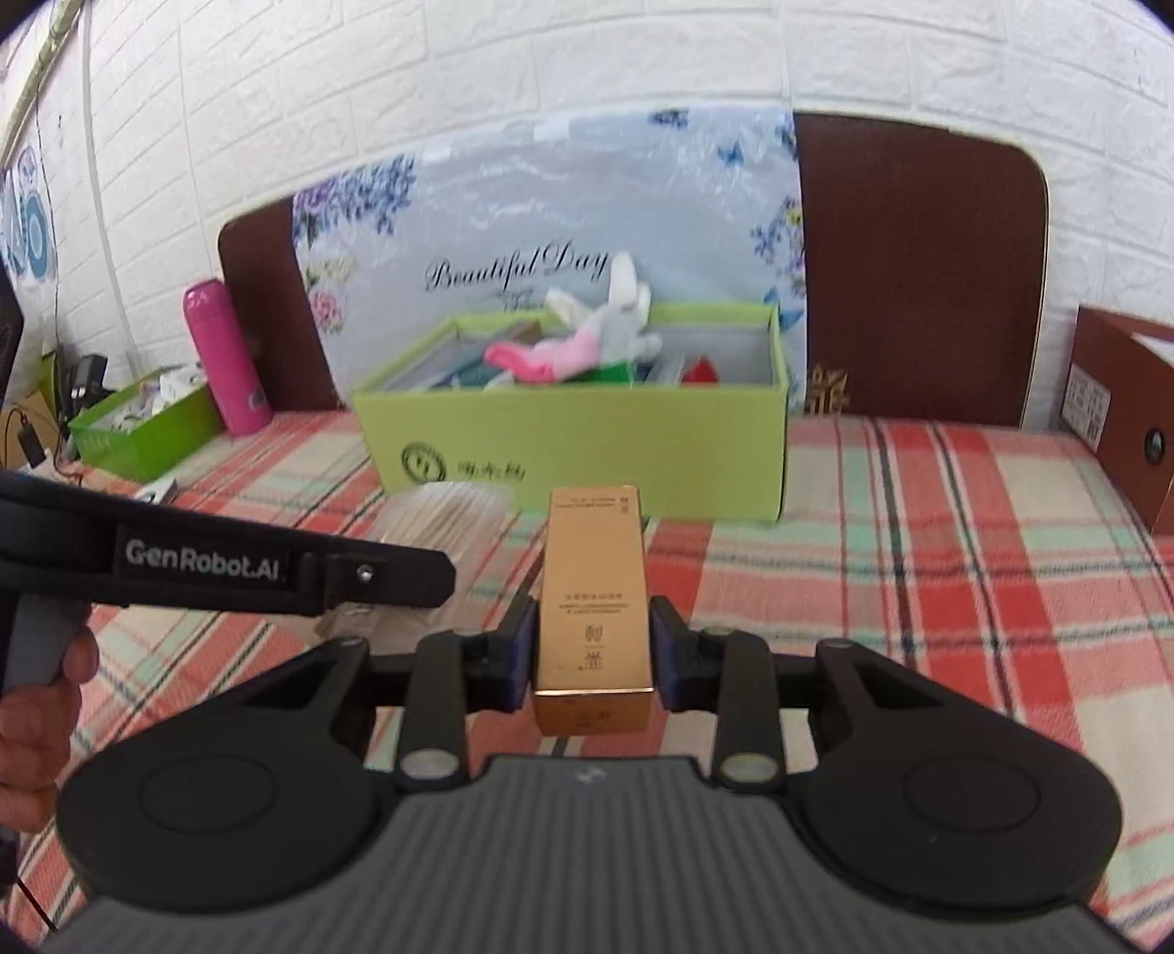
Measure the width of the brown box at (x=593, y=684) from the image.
27mm
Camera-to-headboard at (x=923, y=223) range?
319mm
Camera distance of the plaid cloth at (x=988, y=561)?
250mm
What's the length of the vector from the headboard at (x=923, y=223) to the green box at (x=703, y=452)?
258mm
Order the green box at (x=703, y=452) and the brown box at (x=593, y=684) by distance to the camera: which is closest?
the brown box
